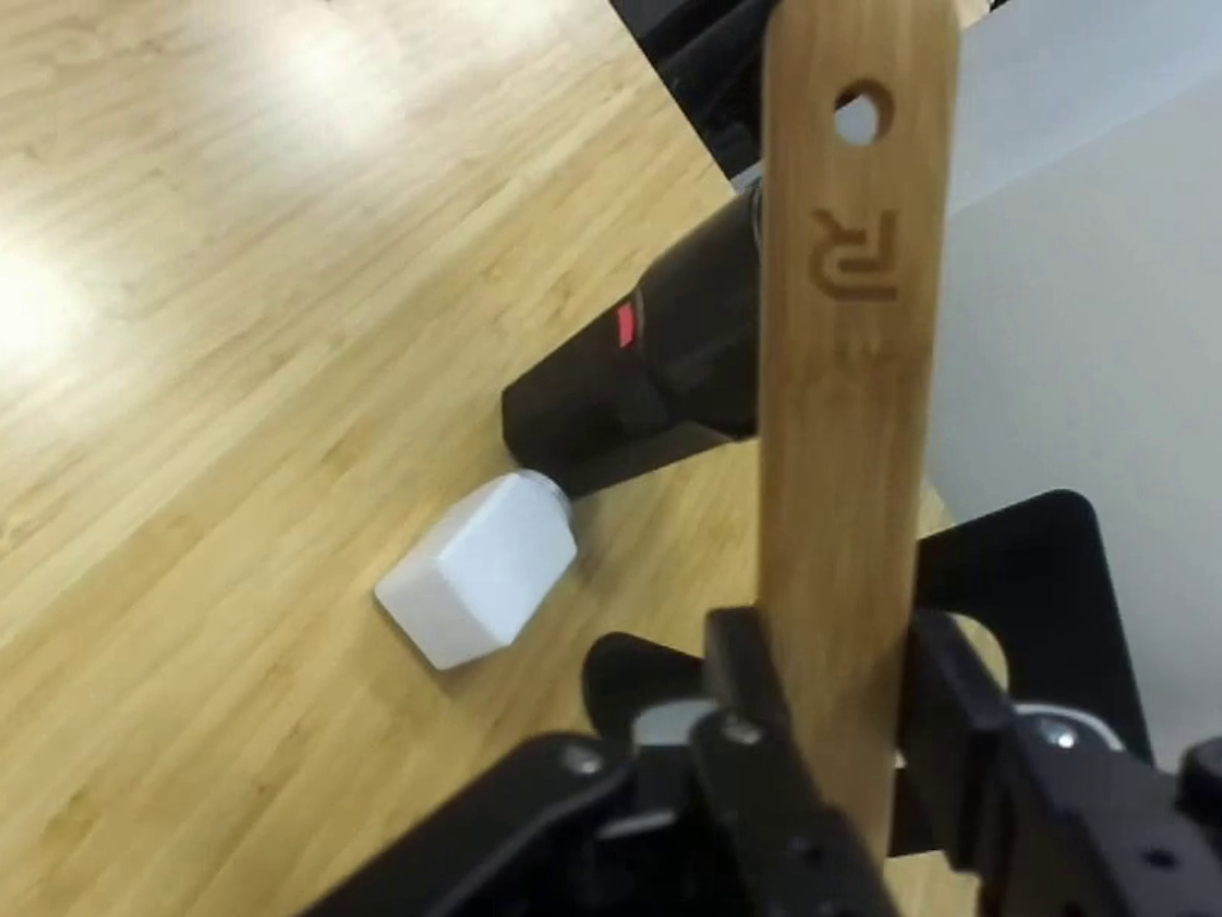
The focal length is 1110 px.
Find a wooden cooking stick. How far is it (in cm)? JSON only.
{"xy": [853, 195], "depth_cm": 14.6}
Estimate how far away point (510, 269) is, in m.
0.447
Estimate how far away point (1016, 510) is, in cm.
41.9
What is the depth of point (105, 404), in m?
0.300
